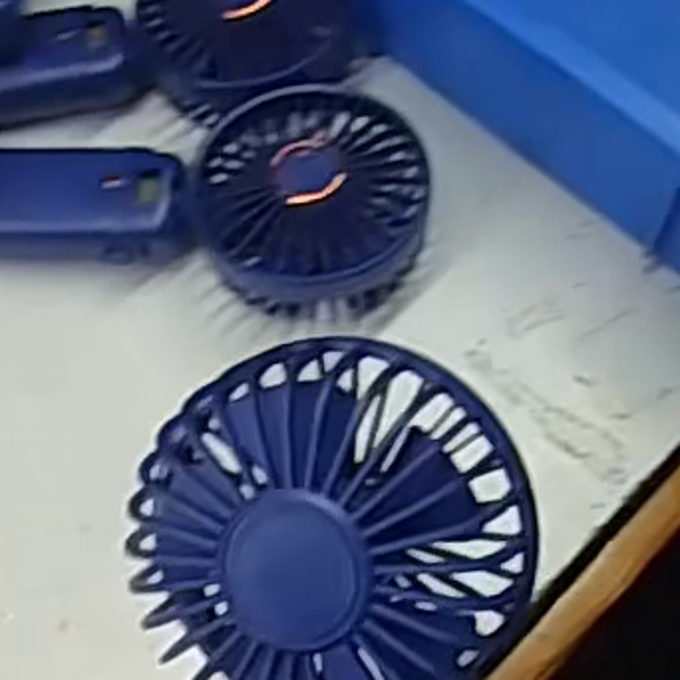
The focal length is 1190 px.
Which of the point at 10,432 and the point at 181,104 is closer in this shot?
the point at 10,432

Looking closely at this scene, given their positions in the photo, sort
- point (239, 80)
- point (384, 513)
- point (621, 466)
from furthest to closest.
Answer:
point (239, 80), point (621, 466), point (384, 513)

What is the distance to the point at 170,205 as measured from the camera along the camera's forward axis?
43.6 centimetres

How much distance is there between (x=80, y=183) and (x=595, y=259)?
0.200 m

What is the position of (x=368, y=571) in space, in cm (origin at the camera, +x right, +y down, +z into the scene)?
(0.6, 4.6, 23.4)

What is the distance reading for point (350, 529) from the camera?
0.234 m

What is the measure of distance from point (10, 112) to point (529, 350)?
0.750ft

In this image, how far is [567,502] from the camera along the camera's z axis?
414 mm

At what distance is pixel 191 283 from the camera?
45.6cm

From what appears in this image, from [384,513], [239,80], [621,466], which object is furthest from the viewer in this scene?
[239,80]

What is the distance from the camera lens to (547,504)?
1.357ft

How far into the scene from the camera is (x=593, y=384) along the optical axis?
1.433ft

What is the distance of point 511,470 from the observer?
0.839 feet

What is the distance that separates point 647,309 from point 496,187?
0.081 metres

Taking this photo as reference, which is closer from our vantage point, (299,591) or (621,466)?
(299,591)

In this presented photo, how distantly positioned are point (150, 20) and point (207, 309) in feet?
0.409

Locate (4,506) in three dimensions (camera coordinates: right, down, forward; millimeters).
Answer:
(-117, 58, 409)

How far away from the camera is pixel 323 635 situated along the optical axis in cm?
23.7

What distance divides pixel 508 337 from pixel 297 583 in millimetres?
223

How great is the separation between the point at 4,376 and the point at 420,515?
0.799ft

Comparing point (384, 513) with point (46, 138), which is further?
point (46, 138)

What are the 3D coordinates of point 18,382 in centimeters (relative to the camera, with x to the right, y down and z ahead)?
(-11.9, 1.6, 43.4)

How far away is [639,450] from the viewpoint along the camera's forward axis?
16.68 inches
